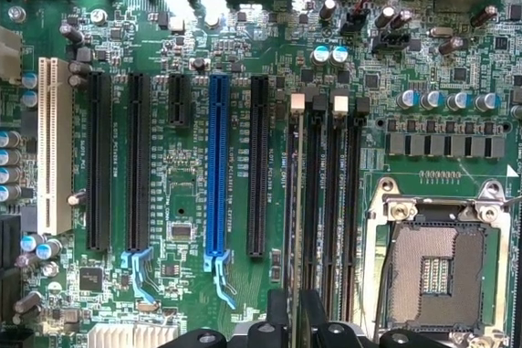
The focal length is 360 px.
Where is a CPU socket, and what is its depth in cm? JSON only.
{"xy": [440, 263], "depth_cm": 18.8}
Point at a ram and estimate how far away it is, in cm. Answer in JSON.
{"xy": [296, 216], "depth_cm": 18.6}
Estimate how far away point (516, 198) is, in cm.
17.5
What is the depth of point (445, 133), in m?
0.186
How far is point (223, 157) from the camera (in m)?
0.179
